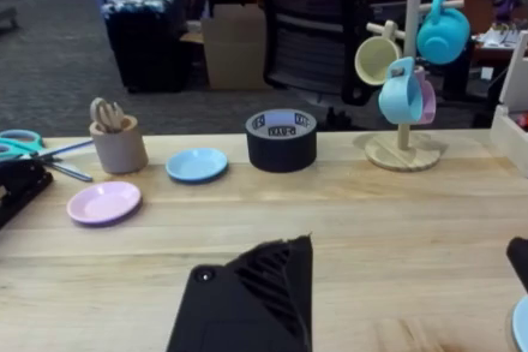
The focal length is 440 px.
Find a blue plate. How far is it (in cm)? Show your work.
Position in the image: (197, 163)
Edges: (166, 165), (227, 165)
Size in pixels = 227 - 166 = 61 px
Real size ≈ 7.9 cm
Distance from the camera = focal length × real size / size in pixels = 440 × 7.9 / 61 = 57.0 cm
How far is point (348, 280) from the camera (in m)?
0.413
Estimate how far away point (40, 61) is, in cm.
377.8
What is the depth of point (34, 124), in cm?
276.9
